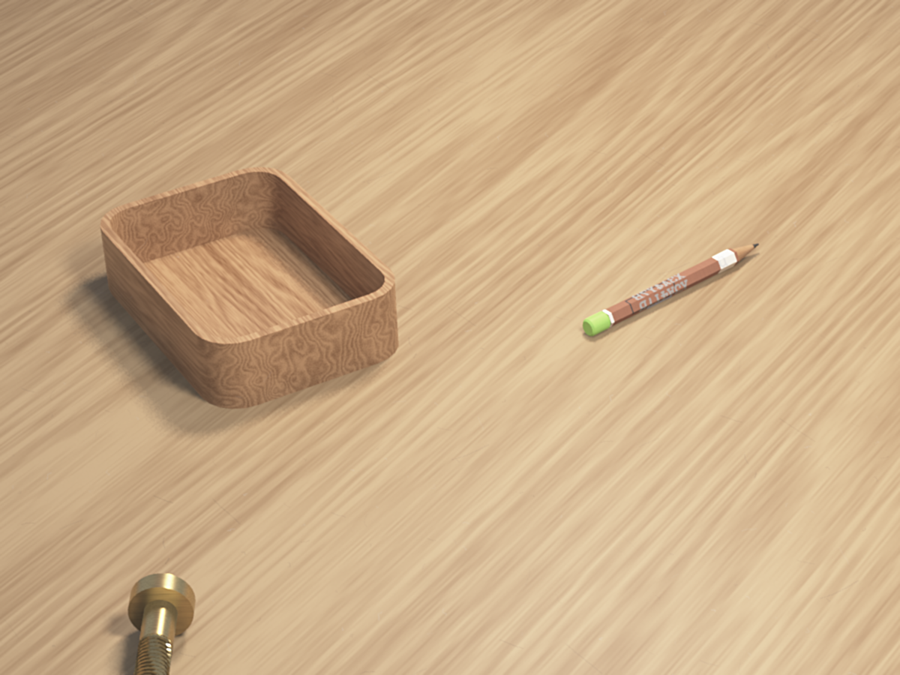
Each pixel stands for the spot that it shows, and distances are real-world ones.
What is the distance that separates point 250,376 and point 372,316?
74 mm

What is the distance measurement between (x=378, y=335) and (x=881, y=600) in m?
0.319

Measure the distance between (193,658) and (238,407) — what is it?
0.199 metres

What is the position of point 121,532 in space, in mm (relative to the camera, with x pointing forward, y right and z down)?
(1159, -162, 96)

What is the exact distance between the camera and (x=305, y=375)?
125.4 cm

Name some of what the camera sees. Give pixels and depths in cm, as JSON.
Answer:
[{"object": "pencil", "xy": [664, 289], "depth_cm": 131.2}]

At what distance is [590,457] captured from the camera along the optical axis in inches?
47.11

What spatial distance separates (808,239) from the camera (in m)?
1.367

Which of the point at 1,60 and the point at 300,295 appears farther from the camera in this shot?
the point at 1,60

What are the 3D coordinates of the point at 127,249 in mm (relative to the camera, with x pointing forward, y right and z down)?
(1306, -179, -49)

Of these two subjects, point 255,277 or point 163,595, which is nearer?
point 163,595

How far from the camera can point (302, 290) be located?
52.57 inches

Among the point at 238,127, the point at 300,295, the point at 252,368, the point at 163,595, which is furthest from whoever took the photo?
the point at 238,127

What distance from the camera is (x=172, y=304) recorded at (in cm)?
125.6

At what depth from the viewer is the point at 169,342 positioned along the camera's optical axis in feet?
4.188

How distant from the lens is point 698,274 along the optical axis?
132.5cm

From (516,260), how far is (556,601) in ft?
1.006

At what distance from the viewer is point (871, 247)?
1.356 m
